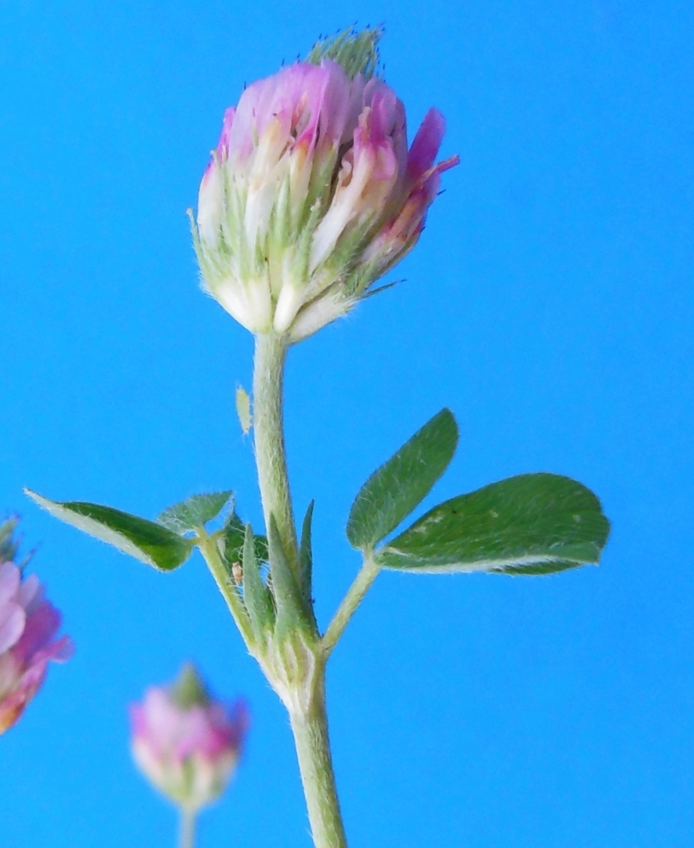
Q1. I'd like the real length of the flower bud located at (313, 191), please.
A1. 14 mm.

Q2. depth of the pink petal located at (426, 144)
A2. 61 mm.

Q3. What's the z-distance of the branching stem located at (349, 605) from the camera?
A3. 58 mm.

